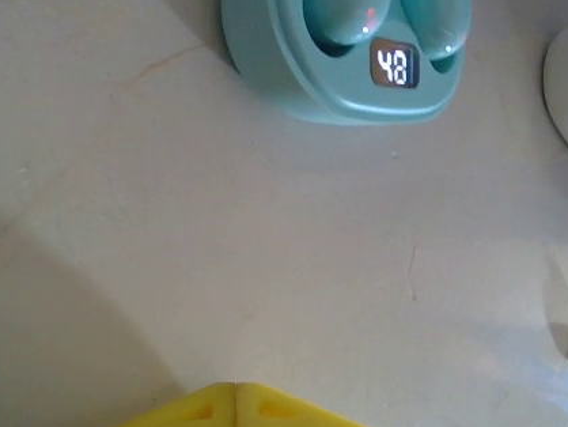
Of the blue case located at 261,30 and pixel 484,178, the camera is closer to the blue case located at 261,30.
The range from the camera to the small lit display located at 394,65 is 9.9cm.
Going straight from pixel 484,178 to the blue case located at 261,30 covers 10.6cm.
In the real scene, pixel 438,61 and the small lit display located at 394,65 are separated by 1.9cm, point to point.
From where the picture was taken, pixel 356,297 is about 12.3cm away.
